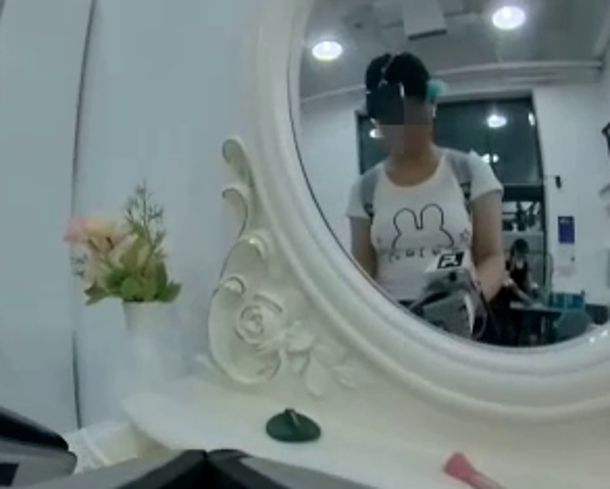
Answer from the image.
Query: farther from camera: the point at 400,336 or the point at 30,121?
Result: It's the point at 30,121.
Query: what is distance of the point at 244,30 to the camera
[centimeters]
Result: 45.0 cm, roughly.
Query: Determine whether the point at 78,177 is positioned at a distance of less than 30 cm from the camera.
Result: nope
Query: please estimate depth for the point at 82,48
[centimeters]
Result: Somewhere near 69.0 cm.
